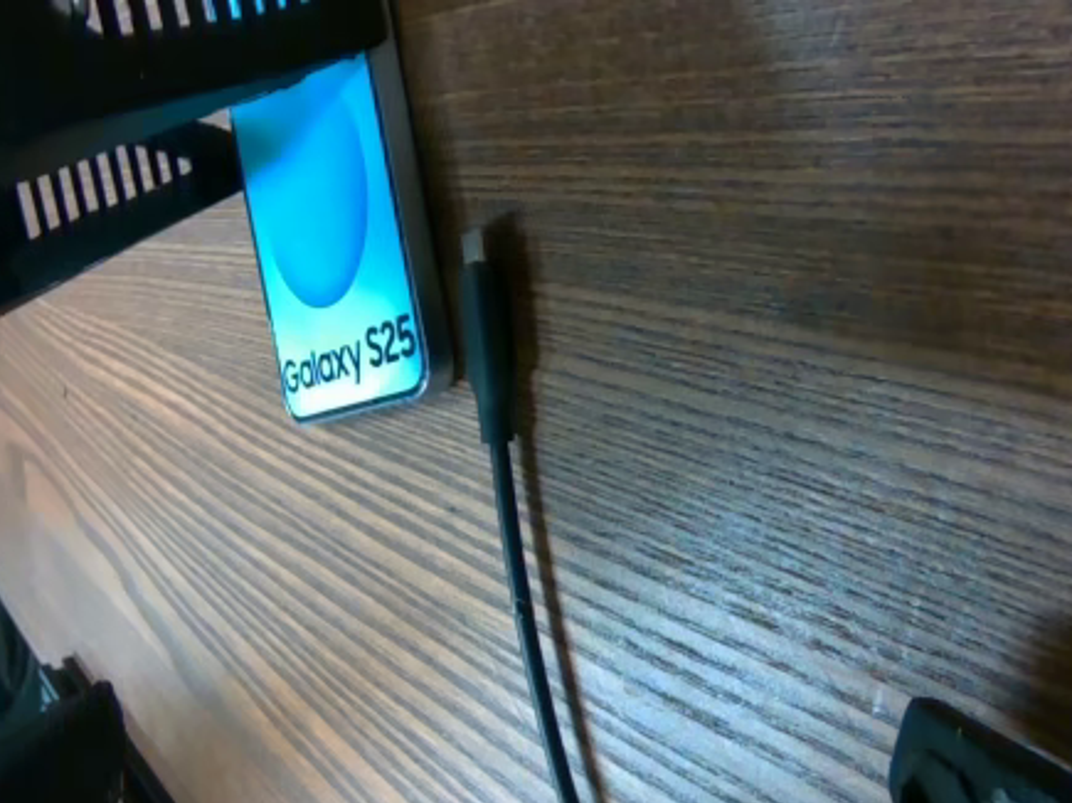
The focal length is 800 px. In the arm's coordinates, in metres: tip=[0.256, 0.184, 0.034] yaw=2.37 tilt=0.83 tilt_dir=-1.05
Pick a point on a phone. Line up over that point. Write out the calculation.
Phone: at (333, 195)
Spot straight below the gripper: (725, 616)
Offset right in the image: about -0.097 m
Offset up in the image: about 0.069 m
Image right, in the arm's axes = (cos(yaw), sin(yaw)) = (cos(2.37), sin(2.37)) = (-0.717, 0.697)
Image up, in the arm's axes = (-sin(yaw), cos(yaw)) = (-0.697, -0.717)
Move = offset right * image right + offset up * image up = -0.097 * (-0.717, 0.697) + 0.069 * (-0.697, -0.717) = (0.021, -0.117) m
Target = tip + move = (0.256, 0.184) + (0.021, -0.117) = (0.277, 0.067) m
Length of the move = sqrt(0.021^2 + (-0.117)^2) = 0.119 m
Already lined up (within 0.02 m)? 0.119 >= 0.02, so no
